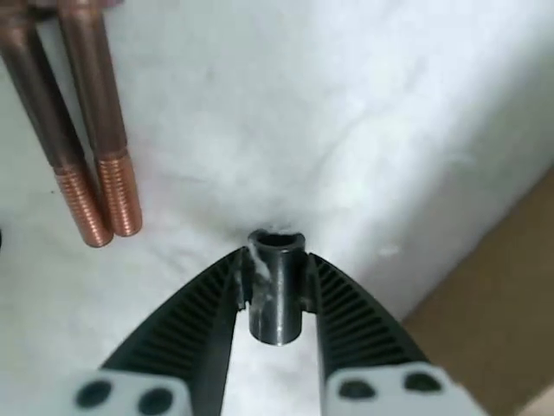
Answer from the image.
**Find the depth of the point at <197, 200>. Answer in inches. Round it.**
Close to 5 inches.

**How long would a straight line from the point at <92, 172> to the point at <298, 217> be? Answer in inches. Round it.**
Around 3 inches, point to point.

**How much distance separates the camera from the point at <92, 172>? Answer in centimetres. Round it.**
About 12 centimetres.

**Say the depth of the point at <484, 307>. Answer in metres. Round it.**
About 0.12 metres.

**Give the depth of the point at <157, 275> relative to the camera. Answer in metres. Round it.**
The depth is 0.14 metres.

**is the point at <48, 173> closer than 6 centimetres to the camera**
No.

